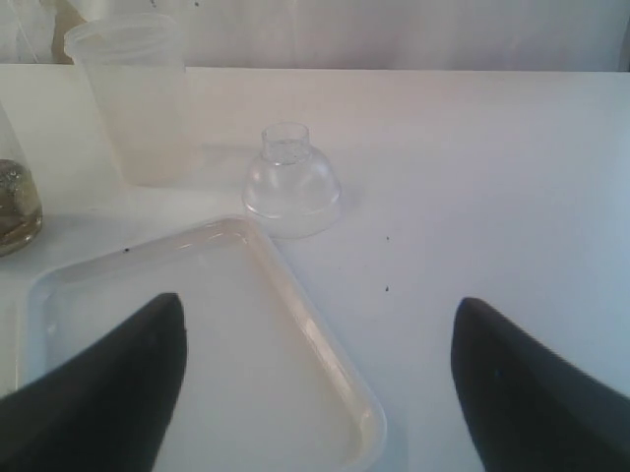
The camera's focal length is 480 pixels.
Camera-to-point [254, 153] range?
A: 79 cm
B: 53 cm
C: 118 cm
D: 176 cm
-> B: 53 cm
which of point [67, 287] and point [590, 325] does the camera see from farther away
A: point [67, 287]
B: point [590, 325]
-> A: point [67, 287]
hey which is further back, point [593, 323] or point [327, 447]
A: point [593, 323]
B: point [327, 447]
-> A: point [593, 323]
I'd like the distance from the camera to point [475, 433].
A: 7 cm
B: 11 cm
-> B: 11 cm
